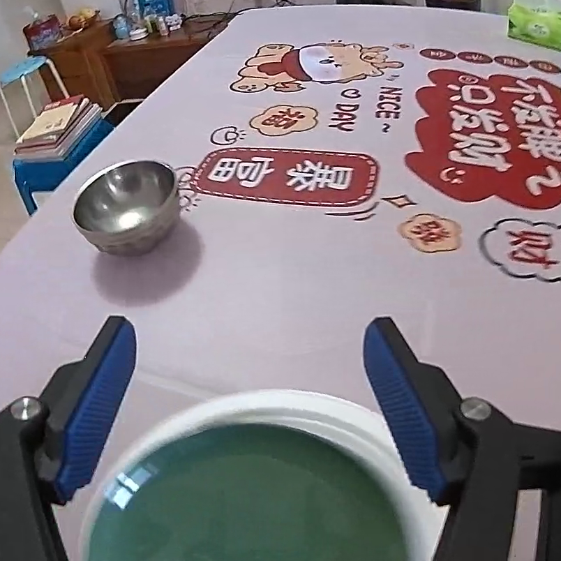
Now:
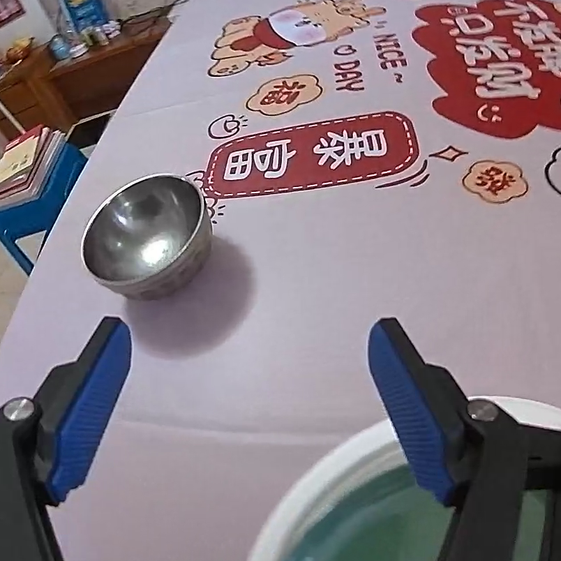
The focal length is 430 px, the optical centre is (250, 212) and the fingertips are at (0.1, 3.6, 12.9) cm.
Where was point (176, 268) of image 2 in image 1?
[137, 233]
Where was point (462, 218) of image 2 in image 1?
[387, 256]
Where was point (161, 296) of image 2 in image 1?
[122, 254]
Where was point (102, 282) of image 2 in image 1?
[81, 230]
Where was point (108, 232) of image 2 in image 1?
[99, 195]
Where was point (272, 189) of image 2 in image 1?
[242, 195]
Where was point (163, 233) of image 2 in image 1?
[141, 207]
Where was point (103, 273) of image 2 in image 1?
[84, 224]
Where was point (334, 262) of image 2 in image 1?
[267, 265]
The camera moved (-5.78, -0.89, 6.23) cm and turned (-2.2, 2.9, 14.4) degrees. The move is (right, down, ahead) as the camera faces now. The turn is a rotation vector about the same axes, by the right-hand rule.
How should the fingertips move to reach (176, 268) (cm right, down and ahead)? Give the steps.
Match in image 1: (137, 233)
Lens distortion: small
Corrected for the turn = (137, 233) rotated by (2.2, -2.9, -14.4) degrees = (121, 247)
Shift in x = 121 − 176 = -55 px
Pixels from centre = 121 − 250 = -129 px
Depth = (focal length × move right − pixels from centre × move ahead) / shift = (430 × (-5.78) − (-129) × 6.23) / (-55) = (-2485.4 − (-803.67)) / (-55) = -1681.73 / (-55) = 30.6 cm
Right of the camera ≈ -5.4 cm
Down from the camera ≈ 4.1 cm
From the fingertips = (right, down, depth) − fingertips = (-5.4, 4.1, 30.6) − (0.1, 3.6, 12.9) = (-5.5, 0.5, 17.7) cm
Between the fingers? no
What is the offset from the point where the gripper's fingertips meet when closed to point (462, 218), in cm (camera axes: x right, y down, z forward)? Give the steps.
Match in image 1: (387, 256)
Lens distortion: too large to triangulate
Estimated depth ≈ 29.8 cm
Right of the camera ≈ 16.1 cm
Down from the camera ≈ 0.4 cm
From the fingertips = (right, down, depth) − fingertips = (16.1, 0.4, 29.8) − (0.1, 3.6, 12.9) = (16.0, -3.2, 16.9) cm
Between the fingers? no
